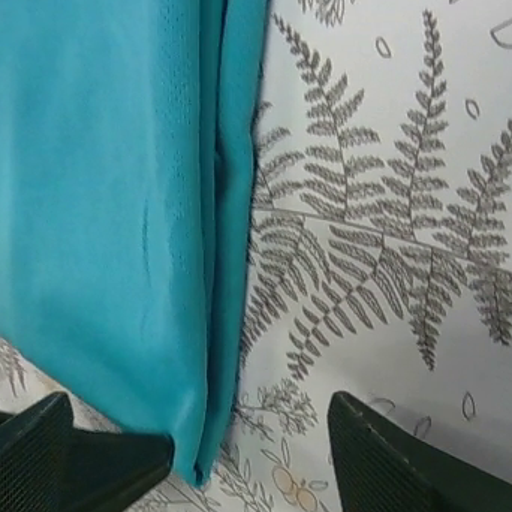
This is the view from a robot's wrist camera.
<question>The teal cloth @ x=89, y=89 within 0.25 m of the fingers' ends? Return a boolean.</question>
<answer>true</answer>
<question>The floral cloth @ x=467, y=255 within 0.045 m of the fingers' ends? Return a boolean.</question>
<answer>false</answer>
